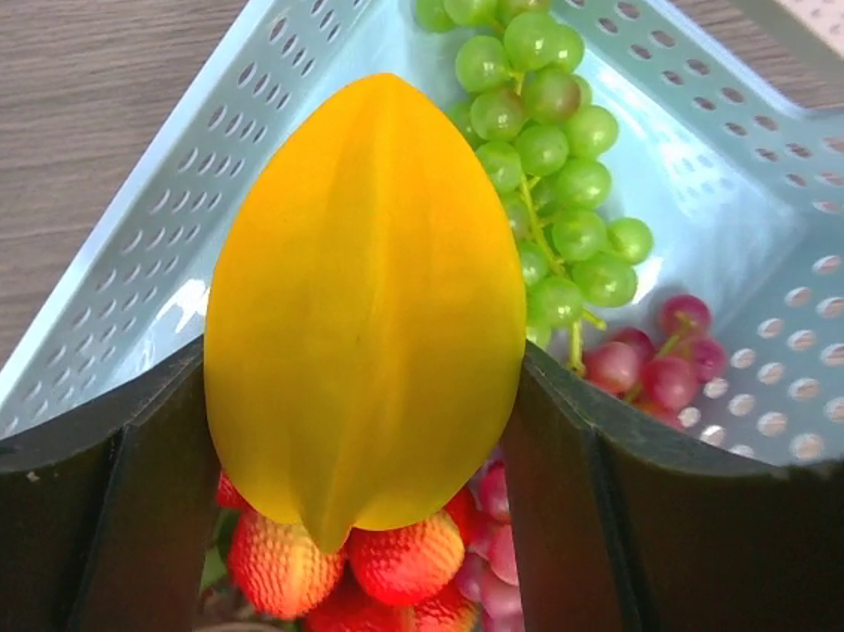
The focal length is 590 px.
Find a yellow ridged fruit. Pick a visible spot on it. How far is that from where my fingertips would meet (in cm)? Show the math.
Where the fingertips would meet: at (360, 344), depth ~ 14.9 cm
Yellow ridged fruit: at (365, 320), depth ~ 9.6 cm
Forward = object depth - fingertip depth = 9.6 - 14.9 = -5.3 cm
Right of the fingertips ~ 0.2 cm
Down from the fingertips ~ -1.0 cm
Distance = sqrt(forward**2 + right**2 + down**2) = sqrt((-5.3)**2 + 0.2**2 + (-1.0)**2) = 5.4 cm
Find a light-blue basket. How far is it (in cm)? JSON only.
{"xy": [727, 167], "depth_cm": 22.6}
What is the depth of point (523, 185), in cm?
20.1
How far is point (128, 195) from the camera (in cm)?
15.6
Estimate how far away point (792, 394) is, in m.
0.186
